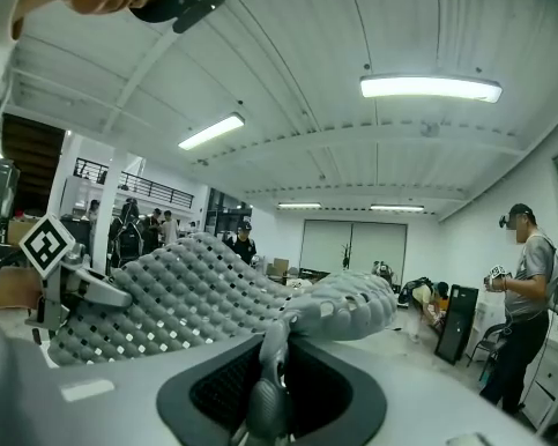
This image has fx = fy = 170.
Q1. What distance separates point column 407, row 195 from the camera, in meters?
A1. 3.048 meters

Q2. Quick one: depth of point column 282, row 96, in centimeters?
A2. 172.9 centimeters

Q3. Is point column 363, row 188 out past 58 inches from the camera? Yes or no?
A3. yes

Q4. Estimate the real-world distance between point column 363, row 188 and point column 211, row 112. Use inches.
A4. 121.9 inches

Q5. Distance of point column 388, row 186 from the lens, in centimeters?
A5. 325.2 centimeters

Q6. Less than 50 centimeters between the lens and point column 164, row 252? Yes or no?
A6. yes

